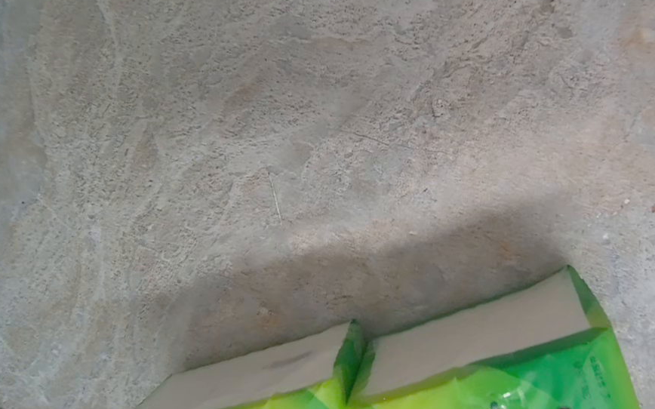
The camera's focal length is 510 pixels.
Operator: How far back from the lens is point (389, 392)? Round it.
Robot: 18 centimetres
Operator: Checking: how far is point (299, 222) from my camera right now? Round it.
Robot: 24 centimetres
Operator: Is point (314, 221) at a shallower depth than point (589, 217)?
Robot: No
